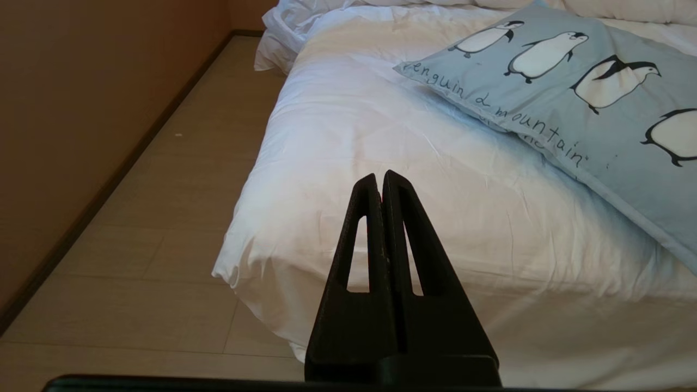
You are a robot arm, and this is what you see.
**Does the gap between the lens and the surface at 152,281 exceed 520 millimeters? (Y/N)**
Y

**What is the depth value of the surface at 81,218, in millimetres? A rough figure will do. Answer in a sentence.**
The estimated depth of the surface at 81,218 from the camera is 1189 millimeters.

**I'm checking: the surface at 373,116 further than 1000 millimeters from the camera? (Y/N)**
N

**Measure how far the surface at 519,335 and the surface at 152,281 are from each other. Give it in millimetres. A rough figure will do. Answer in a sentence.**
The actual distance between the surface at 519,335 and the surface at 152,281 is close to 1007 millimeters.

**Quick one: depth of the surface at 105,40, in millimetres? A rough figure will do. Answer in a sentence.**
The surface at 105,40 is at a depth of 1267 millimeters.

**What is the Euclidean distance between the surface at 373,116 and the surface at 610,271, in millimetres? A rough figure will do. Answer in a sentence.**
The surface at 373,116 and the surface at 610,271 sit about 430 millimeters from each other.

